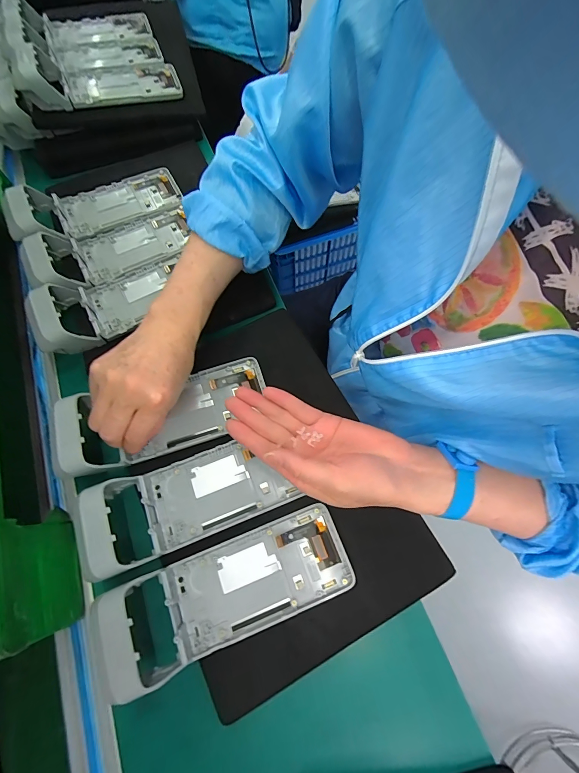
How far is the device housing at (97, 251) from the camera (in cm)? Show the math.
Endpoints: (22, 265), (188, 236)
Physical size ≈ 22.4 cm
Size in pixels = √((188 − 22)² + (265 − 236)²) = 169 px
Focal length ≈ 340 px
Distance = focal length × physical size ÷ size in pixels = 340 × 22.4 ÷ 169 = 45.1 cm
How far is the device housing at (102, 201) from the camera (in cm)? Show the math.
Endpoints: (4, 218), (182, 196)
Physical size ≈ 25.4 cm
Size in pixels = √((182 − 4)² + (218 − 196)²) = 179 px
Distance = focal length × physical size ÷ size in pixels = 340 × 25.4 ÷ 179 = 48.2 cm
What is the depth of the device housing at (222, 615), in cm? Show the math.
Endpoints: (95, 657), (343, 545)
Physical size ≈ 24.1 cm
Size in pixels = √((343 − 95)² + (657 − 545)²) = 272 px
Distance = focal length × physical size ÷ size in pixels = 340 × 24.1 ÷ 272 = 30.1 cm
